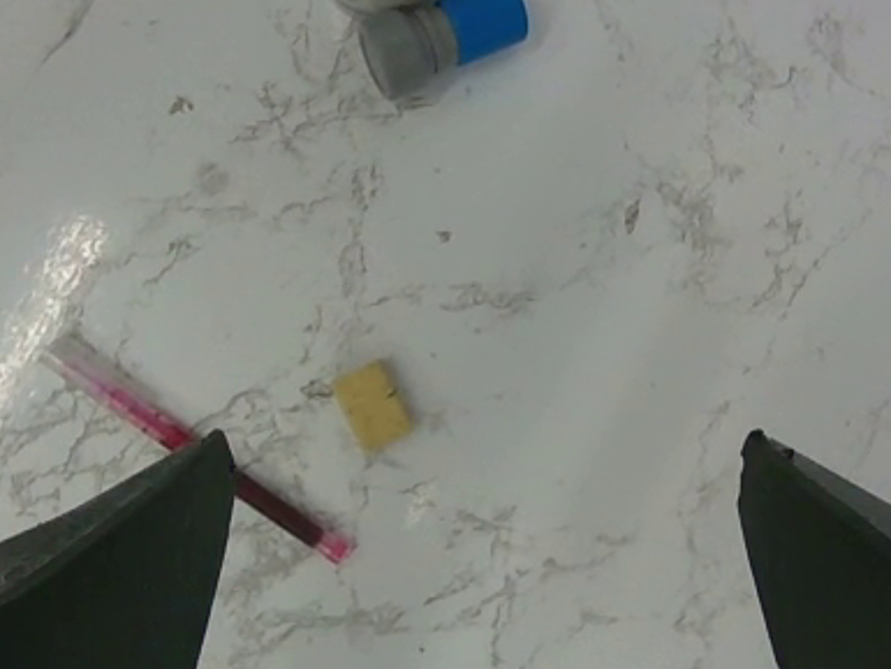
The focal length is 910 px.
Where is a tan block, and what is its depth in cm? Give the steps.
Pixel: (366, 392)
Edges: (355, 371), (391, 441)
Size in pixels = √((391 - 355)² + (441 - 371)²) = 79 px
True size ≈ 3.1 cm
Distance from the camera = focal length × true size / size in pixels = 910 × 3.1 / 79 = 35.7 cm
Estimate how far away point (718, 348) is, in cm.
39.2
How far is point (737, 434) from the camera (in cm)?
39.2
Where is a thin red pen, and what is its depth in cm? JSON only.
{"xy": [68, 357], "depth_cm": 35.4}
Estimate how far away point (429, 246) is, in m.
0.38
